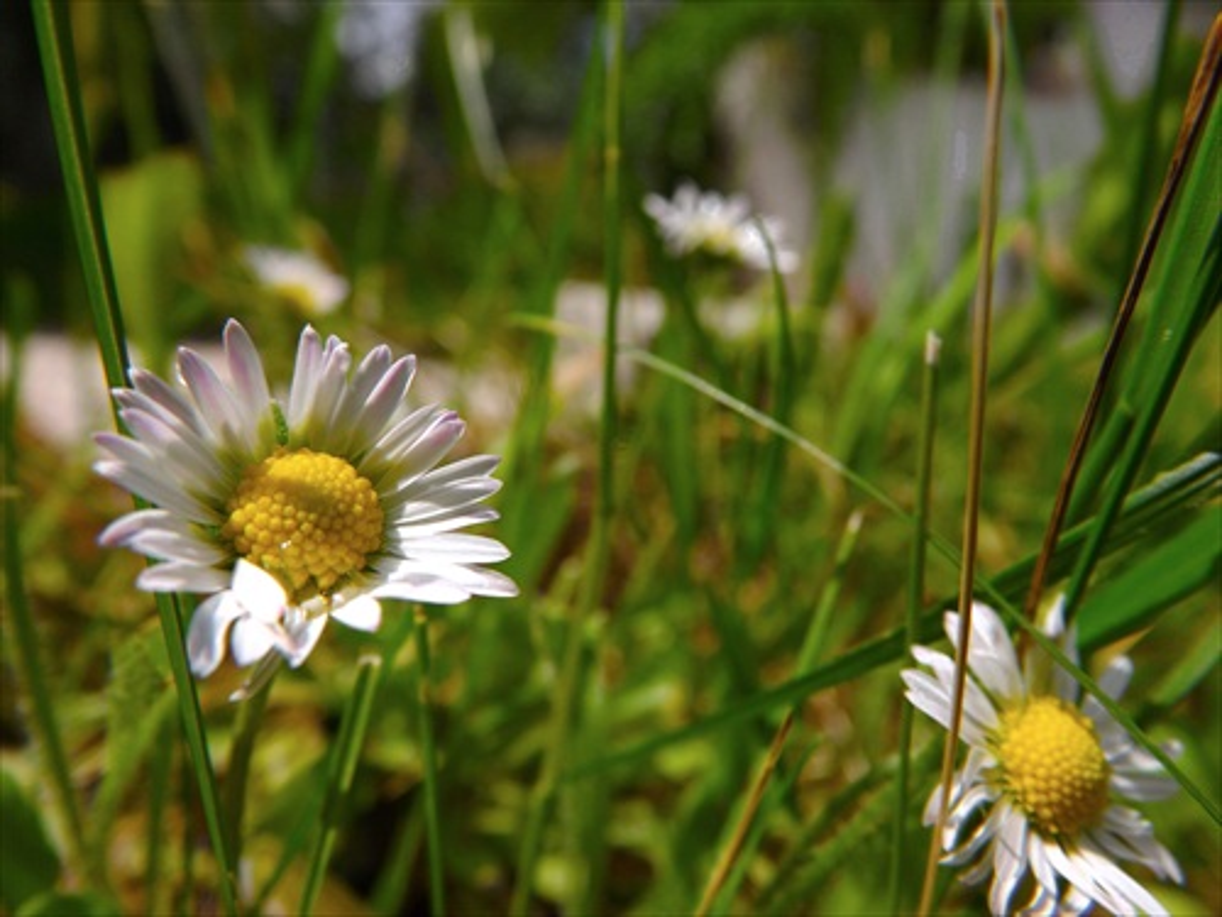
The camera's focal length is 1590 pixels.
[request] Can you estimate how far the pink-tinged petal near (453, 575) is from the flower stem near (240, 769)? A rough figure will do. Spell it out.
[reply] Two centimetres
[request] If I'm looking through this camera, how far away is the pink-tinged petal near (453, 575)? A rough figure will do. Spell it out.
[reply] Eight centimetres
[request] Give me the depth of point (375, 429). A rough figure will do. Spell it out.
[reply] Nine centimetres
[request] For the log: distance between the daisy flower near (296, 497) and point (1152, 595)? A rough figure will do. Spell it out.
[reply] Five centimetres
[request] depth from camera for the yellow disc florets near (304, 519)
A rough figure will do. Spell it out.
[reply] Eight centimetres
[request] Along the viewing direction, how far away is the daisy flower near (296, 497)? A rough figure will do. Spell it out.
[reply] Eight centimetres
